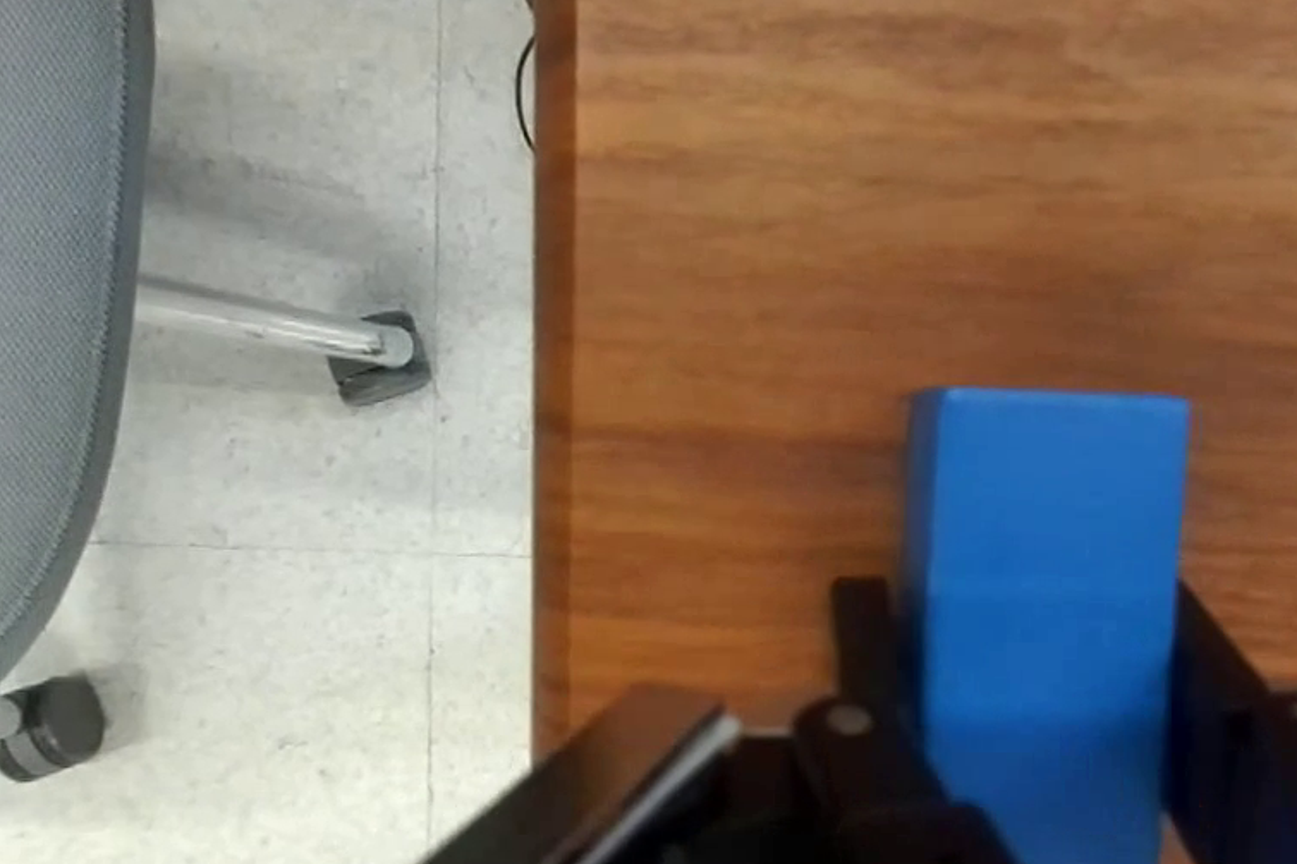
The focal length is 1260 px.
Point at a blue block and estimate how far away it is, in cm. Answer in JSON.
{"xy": [1040, 581], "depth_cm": 14.8}
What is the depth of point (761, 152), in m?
0.170
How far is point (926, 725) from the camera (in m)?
0.150
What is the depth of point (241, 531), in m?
0.909
